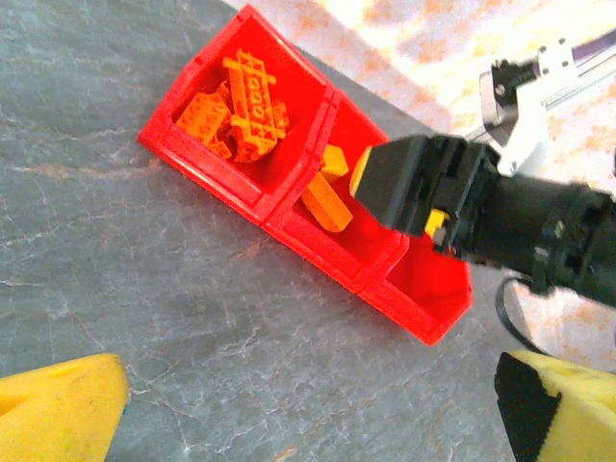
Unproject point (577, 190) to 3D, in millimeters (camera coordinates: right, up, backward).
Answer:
(144, 22, -198)

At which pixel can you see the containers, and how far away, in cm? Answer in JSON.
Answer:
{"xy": [208, 175], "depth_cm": 31.0}

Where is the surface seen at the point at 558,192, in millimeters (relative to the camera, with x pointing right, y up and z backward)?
(137, 21, -201)

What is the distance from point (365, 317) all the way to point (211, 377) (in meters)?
0.191

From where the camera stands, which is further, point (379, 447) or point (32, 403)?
point (379, 447)

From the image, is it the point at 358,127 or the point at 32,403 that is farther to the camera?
the point at 358,127

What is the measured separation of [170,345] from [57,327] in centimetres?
7.2

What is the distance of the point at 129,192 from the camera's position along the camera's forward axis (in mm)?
295

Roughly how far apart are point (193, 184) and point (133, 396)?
0.580ft

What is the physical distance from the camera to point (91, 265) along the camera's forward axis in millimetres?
257

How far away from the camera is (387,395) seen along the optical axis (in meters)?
0.385

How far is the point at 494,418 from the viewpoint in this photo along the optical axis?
49.1 cm

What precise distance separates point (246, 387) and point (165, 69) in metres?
0.306

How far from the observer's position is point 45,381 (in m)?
0.078

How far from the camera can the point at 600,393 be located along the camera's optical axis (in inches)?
2.65

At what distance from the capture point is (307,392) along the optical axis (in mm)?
326

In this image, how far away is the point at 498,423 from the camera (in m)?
0.490

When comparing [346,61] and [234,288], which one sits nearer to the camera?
[234,288]
